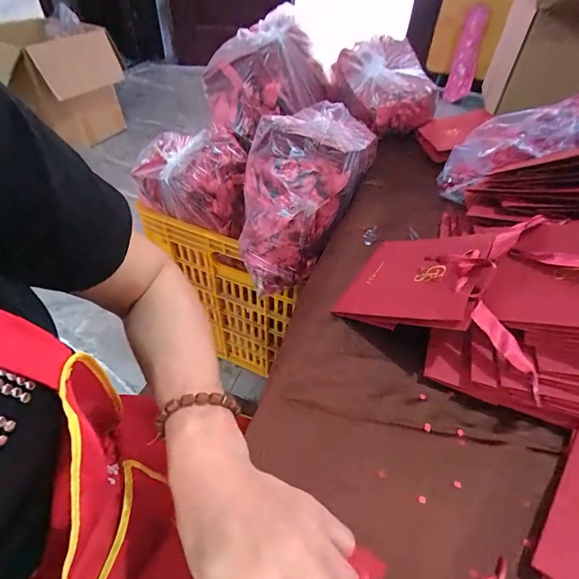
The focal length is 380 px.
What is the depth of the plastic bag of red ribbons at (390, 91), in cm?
69.3
